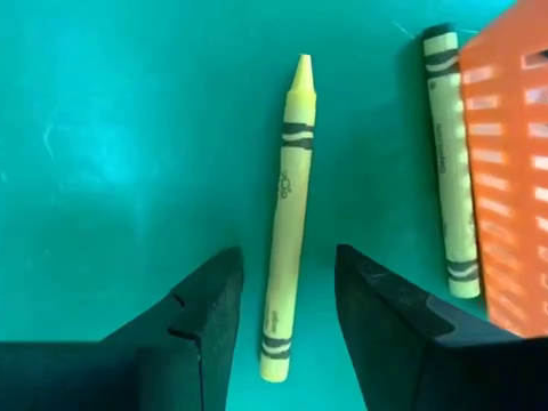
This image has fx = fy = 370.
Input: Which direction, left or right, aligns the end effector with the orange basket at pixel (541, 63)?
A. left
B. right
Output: B
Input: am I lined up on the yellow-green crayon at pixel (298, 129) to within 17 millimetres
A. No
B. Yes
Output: A
